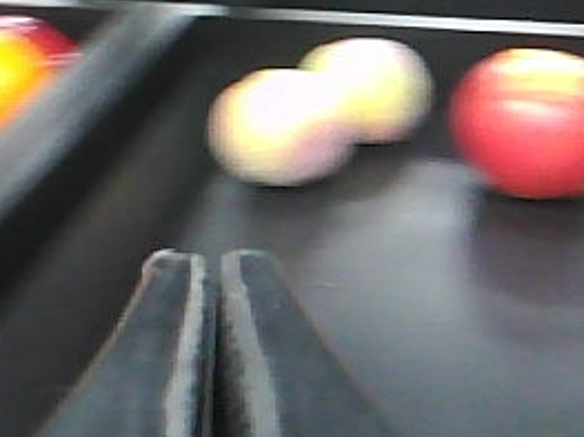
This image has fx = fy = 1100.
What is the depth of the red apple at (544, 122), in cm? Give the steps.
True size: about 9.4 cm
Edge pixels: (544, 49), (544, 196)
Size in pixels = 196 - 49 = 147 px
Depth = focal length * true size / size in pixels = 1100 * 9.4 / 147 = 70.3 cm
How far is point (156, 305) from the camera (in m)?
0.10
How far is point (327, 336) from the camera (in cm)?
57.5
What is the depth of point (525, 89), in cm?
66.7
